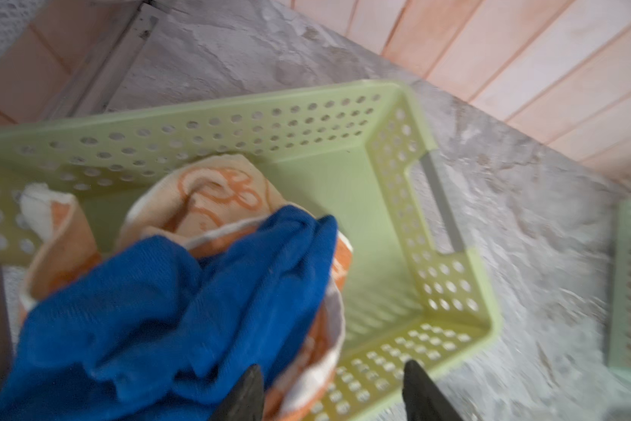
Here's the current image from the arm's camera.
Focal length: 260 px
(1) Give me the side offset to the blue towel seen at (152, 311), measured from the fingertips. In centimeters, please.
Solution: My estimate is 8.7 centimeters left.
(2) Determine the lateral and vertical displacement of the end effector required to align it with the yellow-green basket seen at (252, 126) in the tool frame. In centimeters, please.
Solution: Go 6.0 centimeters left and 6.6 centimeters up.
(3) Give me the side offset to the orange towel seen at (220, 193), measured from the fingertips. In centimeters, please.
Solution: My estimate is 7.9 centimeters left.
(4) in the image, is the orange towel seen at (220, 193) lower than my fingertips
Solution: No.
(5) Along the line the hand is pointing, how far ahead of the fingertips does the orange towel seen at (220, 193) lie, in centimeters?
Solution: The orange towel seen at (220, 193): 11.7 centimeters.
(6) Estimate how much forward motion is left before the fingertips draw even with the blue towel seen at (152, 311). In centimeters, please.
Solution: The blue towel seen at (152, 311): 3.5 centimeters.
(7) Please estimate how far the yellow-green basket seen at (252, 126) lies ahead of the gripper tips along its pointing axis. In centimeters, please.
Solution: Approximately 15.3 centimeters.
